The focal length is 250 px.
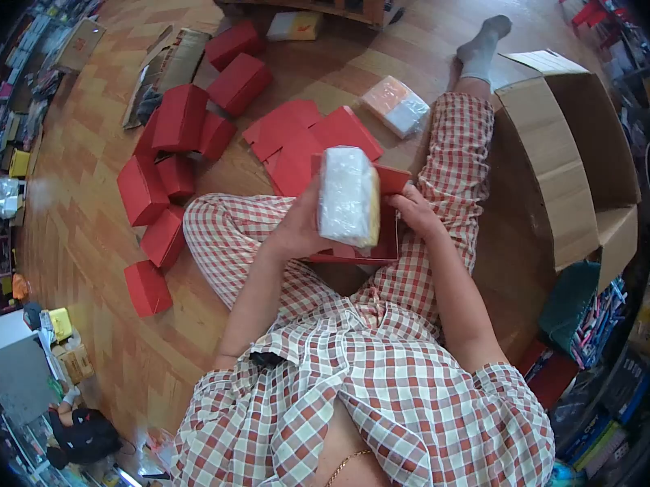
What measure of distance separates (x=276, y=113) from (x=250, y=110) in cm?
7.9

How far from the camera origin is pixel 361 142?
525 mm

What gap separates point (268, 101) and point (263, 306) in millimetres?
508

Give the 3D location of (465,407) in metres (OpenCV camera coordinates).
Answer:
(0.126, 0.147, 0.161)

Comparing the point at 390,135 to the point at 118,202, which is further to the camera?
the point at 118,202

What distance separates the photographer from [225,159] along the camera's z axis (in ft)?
1.91

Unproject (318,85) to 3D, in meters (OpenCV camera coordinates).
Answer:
(-0.016, -0.394, 0.532)

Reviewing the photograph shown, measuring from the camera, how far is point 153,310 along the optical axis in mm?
548

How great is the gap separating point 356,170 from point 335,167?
0.069 feet

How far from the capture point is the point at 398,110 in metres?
0.48

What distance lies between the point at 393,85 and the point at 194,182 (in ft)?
1.82

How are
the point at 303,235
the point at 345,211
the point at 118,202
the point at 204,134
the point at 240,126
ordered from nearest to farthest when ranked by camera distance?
the point at 345,211 < the point at 303,235 < the point at 204,134 < the point at 240,126 < the point at 118,202

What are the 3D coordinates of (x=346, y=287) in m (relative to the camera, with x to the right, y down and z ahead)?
(0.052, 0.107, 0.607)

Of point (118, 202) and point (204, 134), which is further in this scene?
point (118, 202)

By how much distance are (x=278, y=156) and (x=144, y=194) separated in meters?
0.33

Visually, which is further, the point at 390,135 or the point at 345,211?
the point at 390,135

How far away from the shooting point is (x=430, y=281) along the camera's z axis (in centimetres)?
41.2

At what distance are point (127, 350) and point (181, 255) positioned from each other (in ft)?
1.76

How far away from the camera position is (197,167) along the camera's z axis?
58.3 centimetres

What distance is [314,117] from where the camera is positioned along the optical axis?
532mm

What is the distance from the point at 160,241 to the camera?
1.785 feet

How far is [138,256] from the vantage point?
64.5cm

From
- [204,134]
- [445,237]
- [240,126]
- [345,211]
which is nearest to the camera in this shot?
[345,211]
